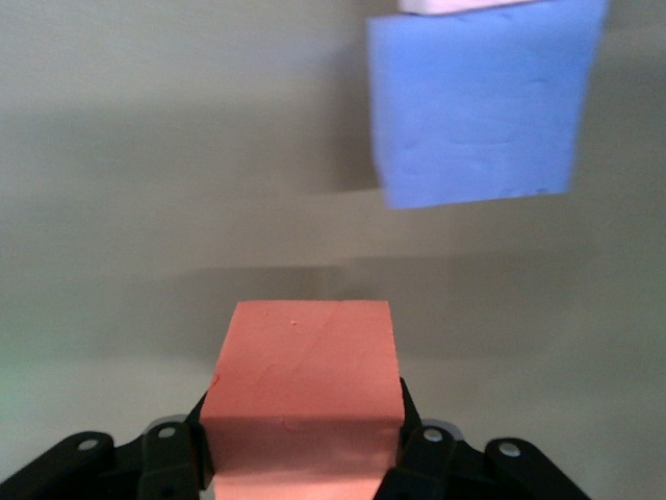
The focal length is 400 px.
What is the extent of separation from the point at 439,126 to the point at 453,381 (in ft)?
0.621

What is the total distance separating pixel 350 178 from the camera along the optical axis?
197 mm

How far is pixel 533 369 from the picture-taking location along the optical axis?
0.259 meters

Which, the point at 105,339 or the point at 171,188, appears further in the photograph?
the point at 105,339

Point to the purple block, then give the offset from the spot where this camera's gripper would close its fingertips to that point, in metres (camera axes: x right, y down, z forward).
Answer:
(479, 104), offset (0.057, -0.111, -0.034)

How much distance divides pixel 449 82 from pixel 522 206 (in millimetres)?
99

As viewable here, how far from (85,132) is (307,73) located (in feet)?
0.354

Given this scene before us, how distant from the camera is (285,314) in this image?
160 millimetres

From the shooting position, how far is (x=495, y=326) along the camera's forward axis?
0.791 feet

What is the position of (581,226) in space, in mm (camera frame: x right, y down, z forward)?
(127, -14, 208)

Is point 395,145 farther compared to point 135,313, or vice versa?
point 135,313

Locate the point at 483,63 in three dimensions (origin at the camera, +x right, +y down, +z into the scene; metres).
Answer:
(0.046, -0.060, 0.125)

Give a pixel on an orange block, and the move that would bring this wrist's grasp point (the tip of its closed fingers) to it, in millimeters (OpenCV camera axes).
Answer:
(303,380), offset (0, -22, -35)

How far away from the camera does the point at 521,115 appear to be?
134 millimetres

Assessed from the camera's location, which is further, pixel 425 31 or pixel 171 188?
pixel 171 188

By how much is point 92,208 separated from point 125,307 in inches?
2.54

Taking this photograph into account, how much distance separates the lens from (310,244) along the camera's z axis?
0.709ft

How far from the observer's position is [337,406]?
12.1 cm

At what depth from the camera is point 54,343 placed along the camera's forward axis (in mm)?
256
